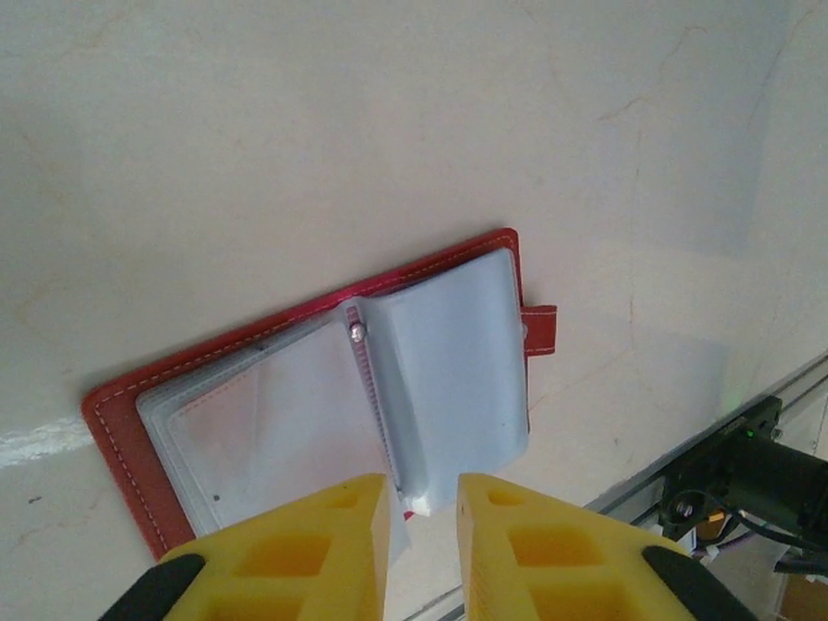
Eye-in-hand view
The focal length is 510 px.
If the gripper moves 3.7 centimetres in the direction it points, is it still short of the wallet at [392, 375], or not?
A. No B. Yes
B. Yes
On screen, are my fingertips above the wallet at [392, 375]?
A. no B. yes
A. no
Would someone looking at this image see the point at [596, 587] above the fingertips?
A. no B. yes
A. no
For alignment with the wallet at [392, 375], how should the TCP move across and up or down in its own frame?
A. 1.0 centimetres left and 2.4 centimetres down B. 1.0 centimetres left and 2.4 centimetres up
A. 1.0 centimetres left and 2.4 centimetres down
